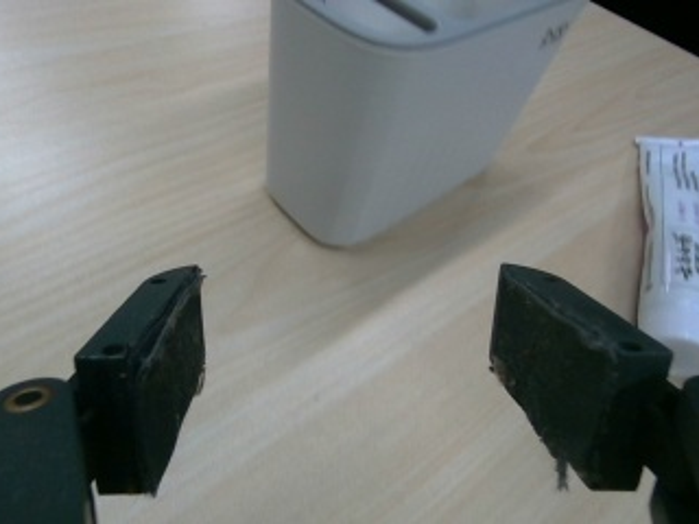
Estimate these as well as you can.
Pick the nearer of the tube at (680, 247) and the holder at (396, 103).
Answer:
holder
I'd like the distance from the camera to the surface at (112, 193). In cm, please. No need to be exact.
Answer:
24
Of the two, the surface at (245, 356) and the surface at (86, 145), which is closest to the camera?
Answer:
surface at (245, 356)
